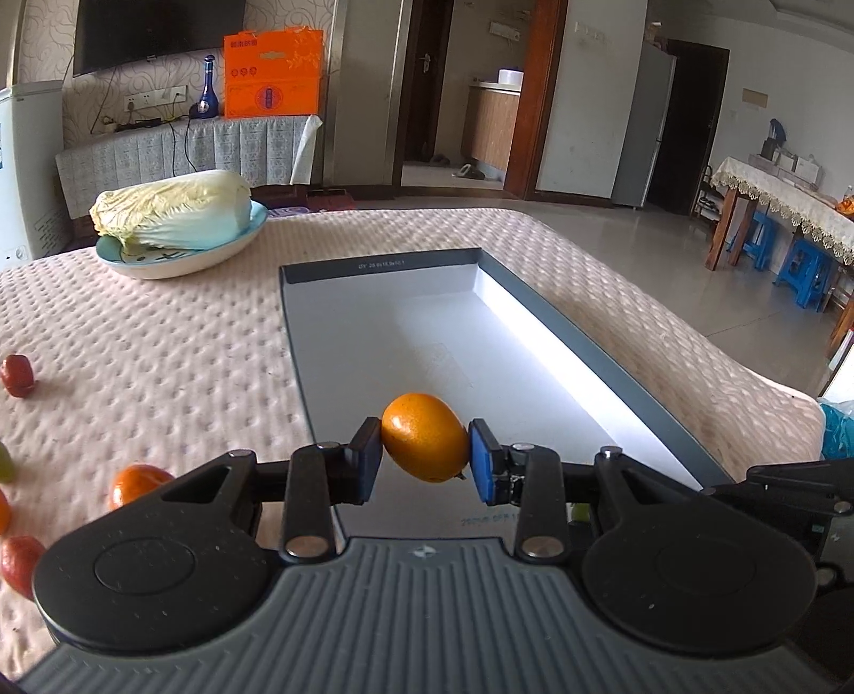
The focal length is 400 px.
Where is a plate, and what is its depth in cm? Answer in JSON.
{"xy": [185, 261], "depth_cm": 31.1}
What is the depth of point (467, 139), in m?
3.31
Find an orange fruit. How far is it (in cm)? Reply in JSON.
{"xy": [425, 437], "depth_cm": 13.6}
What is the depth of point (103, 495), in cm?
14.5
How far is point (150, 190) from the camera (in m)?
0.32
